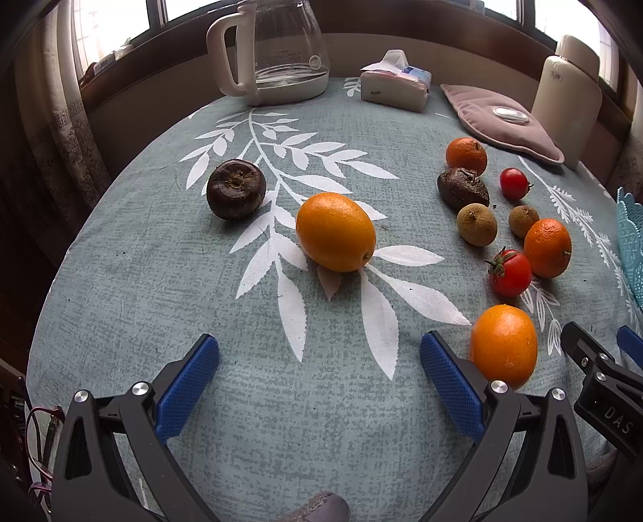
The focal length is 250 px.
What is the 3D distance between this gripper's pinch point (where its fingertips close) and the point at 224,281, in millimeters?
59

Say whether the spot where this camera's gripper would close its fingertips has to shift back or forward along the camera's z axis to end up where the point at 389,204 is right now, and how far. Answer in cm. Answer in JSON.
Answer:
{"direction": "forward", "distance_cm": 3.2}

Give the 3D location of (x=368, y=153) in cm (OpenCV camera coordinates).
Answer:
(4.4, -9.9, 20.1)

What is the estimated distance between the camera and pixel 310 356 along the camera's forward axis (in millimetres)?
108

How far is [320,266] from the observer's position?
0.446 ft

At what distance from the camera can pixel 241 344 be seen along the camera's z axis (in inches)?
4.41

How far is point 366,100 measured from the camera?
295 mm

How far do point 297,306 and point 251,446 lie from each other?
72mm

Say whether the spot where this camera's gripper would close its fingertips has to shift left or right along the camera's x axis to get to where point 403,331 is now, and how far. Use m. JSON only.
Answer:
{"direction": "right", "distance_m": 0.041}

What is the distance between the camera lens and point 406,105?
27.2 cm

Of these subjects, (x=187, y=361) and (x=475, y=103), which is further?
(x=475, y=103)

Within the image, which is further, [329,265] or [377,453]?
[329,265]

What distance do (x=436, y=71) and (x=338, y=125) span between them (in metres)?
0.391

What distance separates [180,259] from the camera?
143 mm

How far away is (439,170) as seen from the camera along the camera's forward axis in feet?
0.618

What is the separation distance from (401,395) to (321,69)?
0.415 metres

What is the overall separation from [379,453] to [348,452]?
1.3 centimetres

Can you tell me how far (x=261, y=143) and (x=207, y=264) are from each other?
145mm

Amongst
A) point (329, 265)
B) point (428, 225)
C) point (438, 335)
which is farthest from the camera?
point (428, 225)

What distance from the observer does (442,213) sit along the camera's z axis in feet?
0.515

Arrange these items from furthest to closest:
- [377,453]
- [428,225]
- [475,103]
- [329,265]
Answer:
[475,103] > [428,225] > [329,265] > [377,453]

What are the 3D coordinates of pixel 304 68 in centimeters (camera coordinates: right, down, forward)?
(-2.2, -30.0, 28.9)

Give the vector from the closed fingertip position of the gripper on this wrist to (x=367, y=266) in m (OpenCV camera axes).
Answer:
(0.027, -0.034, 0.004)

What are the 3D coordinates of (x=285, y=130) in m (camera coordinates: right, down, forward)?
(-0.036, -0.144, 0.234)

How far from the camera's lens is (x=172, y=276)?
0.136m

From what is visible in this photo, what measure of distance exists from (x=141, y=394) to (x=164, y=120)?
2.428ft

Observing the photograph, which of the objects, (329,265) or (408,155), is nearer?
(329,265)
